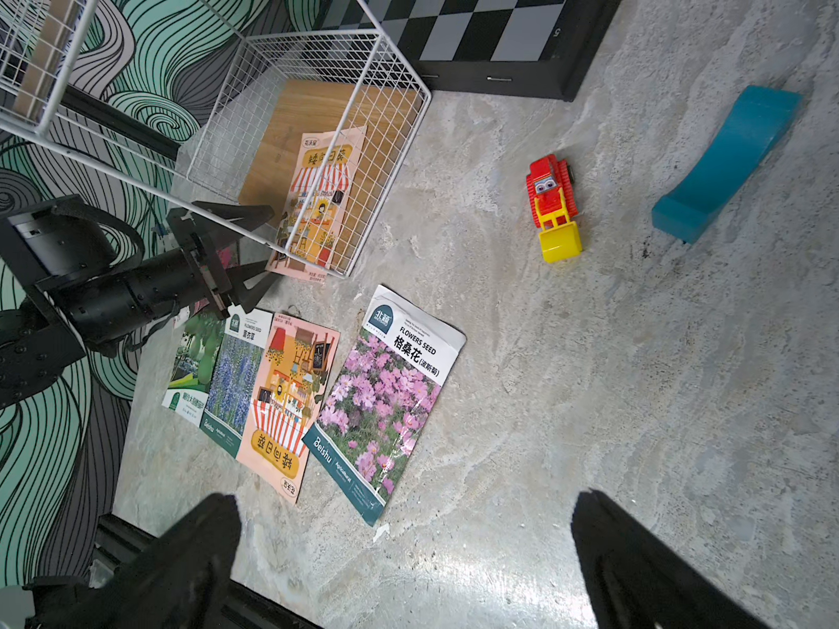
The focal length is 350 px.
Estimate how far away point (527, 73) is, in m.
0.27
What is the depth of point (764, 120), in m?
0.19
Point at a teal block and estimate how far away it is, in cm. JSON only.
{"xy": [762, 114], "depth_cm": 19.0}
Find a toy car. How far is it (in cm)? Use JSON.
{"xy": [548, 180], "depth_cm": 24.2}
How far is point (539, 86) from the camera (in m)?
0.28
